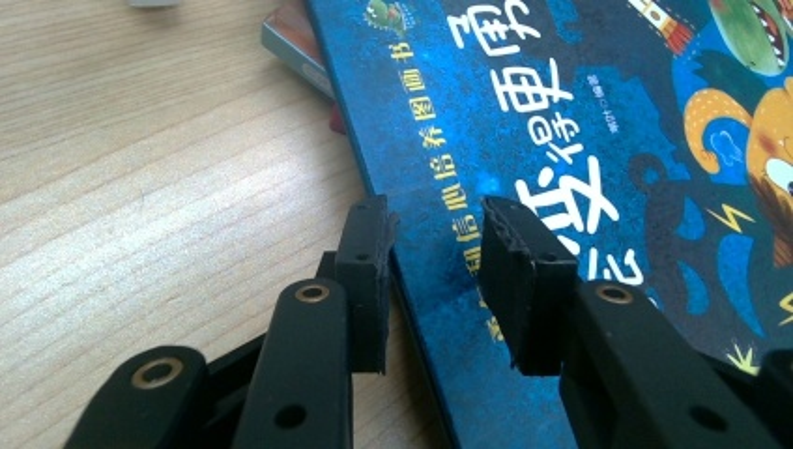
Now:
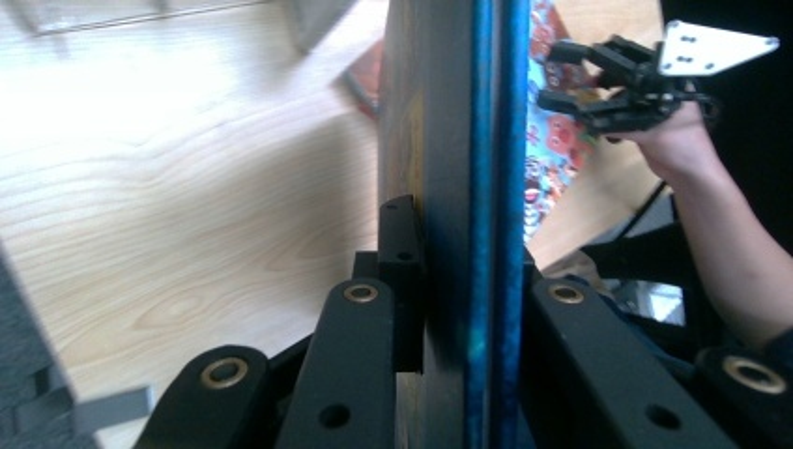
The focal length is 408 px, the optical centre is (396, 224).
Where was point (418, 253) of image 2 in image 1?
on the gripper
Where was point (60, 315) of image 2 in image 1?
out of view
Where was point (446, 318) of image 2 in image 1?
on the gripper
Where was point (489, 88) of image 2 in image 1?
moved
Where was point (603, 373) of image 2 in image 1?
on the gripper
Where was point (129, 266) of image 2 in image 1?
out of view
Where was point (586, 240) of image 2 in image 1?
out of view
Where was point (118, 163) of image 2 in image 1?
out of view
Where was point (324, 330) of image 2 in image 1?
on the gripper
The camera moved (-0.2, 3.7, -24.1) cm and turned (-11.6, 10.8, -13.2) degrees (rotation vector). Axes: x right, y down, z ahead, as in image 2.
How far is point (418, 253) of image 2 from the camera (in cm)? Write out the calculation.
Match in image 1: it moves with the camera, so can't triangulate
Depth by eye ≈ 9.0 cm
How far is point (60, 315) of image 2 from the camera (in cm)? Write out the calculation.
Match in image 1: out of view, so can't triangulate
Depth by eye ≈ 26.5 cm
